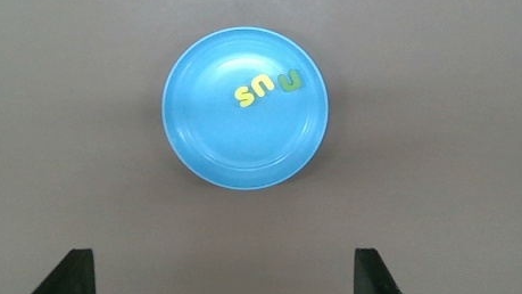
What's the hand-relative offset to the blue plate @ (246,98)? Go 1 mm to the right, 21 mm up and 375 mm forward.
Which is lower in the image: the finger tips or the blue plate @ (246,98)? In the image, the finger tips appear lower than the blue plate @ (246,98).
